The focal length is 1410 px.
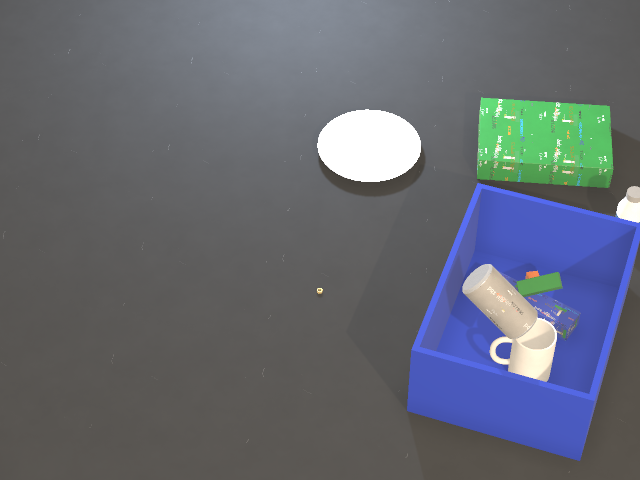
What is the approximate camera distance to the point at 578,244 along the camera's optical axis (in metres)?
2.533

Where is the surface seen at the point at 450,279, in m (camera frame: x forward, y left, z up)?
(2.426, -0.225, -0.068)

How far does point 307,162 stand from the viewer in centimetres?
280.3

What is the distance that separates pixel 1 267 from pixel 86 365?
11.52 inches

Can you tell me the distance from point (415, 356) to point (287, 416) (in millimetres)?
262

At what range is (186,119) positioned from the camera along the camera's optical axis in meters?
2.888

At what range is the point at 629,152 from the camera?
2.819 meters

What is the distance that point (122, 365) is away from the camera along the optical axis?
2.467m

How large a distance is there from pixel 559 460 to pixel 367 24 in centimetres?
116.7

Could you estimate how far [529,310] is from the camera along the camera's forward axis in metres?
2.332

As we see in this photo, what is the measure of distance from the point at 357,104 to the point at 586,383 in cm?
81.2

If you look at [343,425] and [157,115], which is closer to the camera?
[343,425]

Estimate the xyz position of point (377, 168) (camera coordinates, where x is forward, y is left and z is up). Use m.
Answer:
(2.785, -0.114, 0.141)

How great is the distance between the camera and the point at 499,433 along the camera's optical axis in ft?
7.723

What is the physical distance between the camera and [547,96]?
293.1 centimetres

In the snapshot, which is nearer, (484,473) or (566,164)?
(484,473)

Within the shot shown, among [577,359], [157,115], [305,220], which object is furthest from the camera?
[157,115]
